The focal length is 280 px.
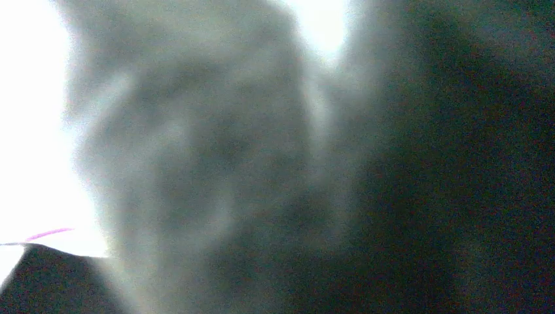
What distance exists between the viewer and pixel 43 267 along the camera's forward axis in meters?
0.04
